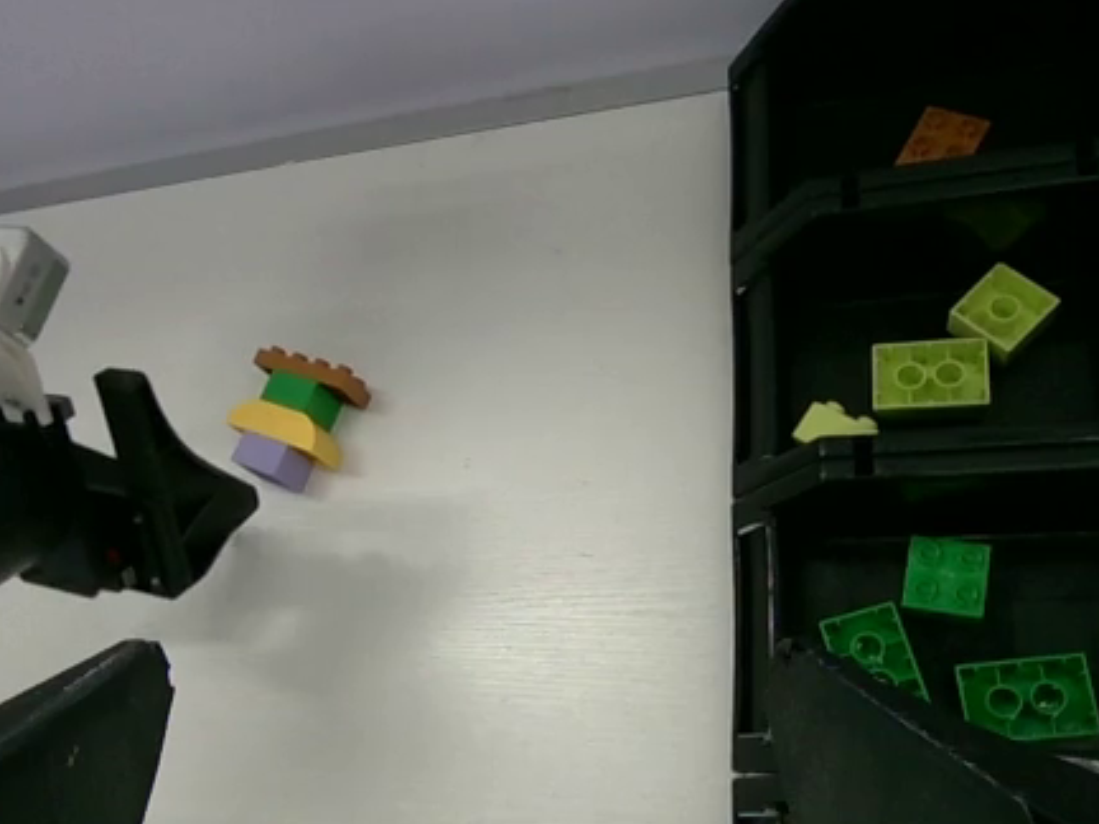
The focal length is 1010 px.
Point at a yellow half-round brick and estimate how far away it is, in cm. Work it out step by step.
Position in the image: (263, 418)
Opposite edges: (237, 407), (340, 452)
Apparent span = √((340 - 237)² + (452 - 407)²) = 112 px
Actual span ≈ 6.3 cm
Distance from the camera = focal length · actual span / apparent span = 1010 · 6.3 / 112 = 56.8 cm
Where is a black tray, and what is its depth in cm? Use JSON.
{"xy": [1034, 31], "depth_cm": 45.6}
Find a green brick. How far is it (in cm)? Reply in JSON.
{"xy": [1021, 698], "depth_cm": 38.6}
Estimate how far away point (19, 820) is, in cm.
10.3
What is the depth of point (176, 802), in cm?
53.6
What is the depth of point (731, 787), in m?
0.440
